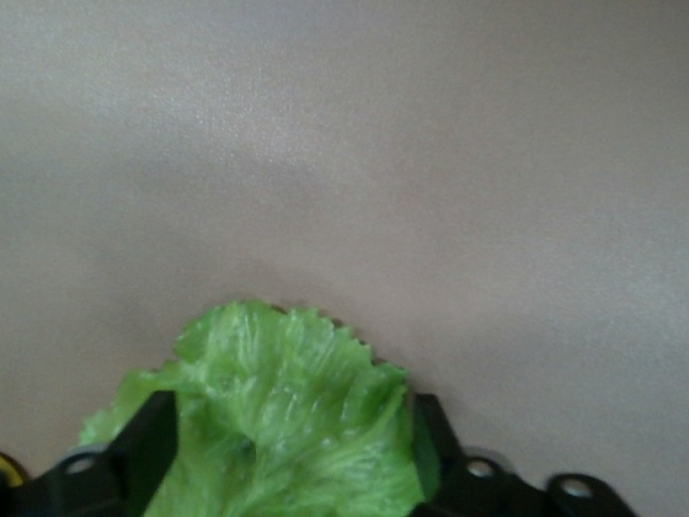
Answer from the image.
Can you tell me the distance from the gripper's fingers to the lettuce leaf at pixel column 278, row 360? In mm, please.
23 mm
